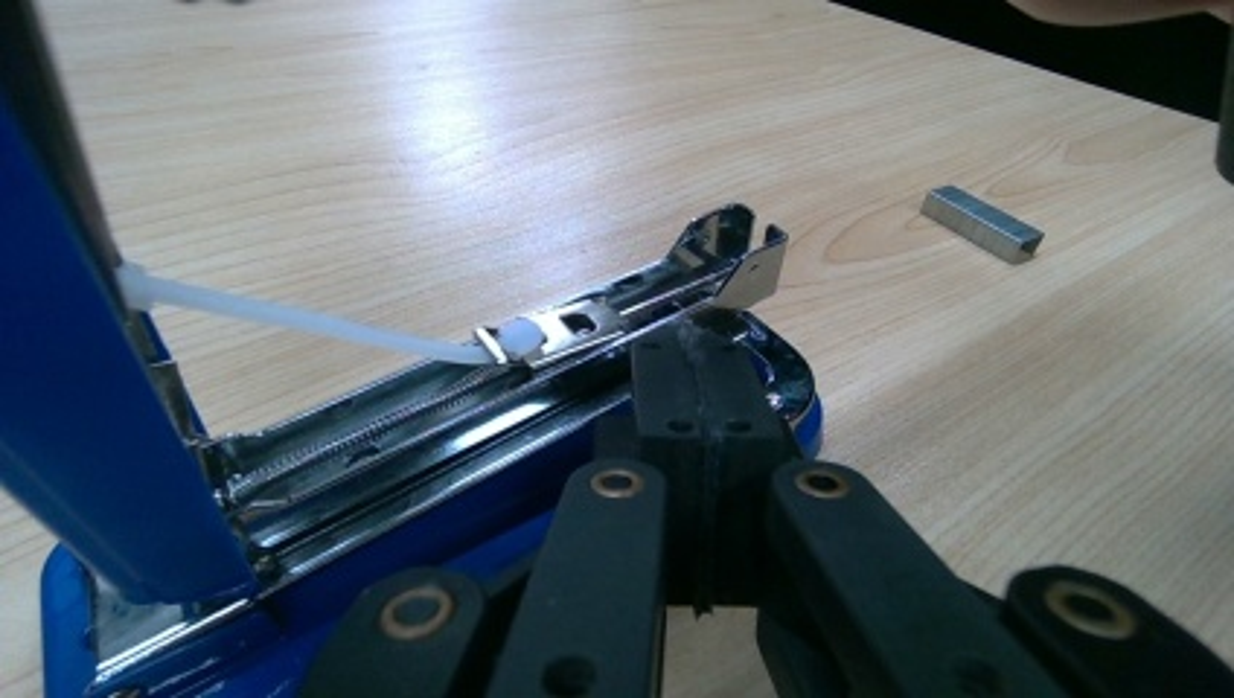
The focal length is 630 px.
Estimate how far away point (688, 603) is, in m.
0.078
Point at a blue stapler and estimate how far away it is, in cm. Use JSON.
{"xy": [103, 437], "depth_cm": 5.3}
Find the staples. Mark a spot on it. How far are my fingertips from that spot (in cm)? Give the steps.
Where the fingertips would meet: at (671, 391), depth ≈ 11.4 cm
Staples: at (985, 222), depth ≈ 19.8 cm
Forward = object depth - fingertip depth = 19.8 - 11.4 = 8.4 cm
Right of the fingertips ≈ 10.6 cm
Down from the fingertips ≈ -4.8 cm
Total distance = √(forward² + right² + down²) = √(8.4² + 10.6² + (-4.8)²) = 14.4 cm
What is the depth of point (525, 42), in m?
0.337
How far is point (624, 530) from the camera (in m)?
0.062
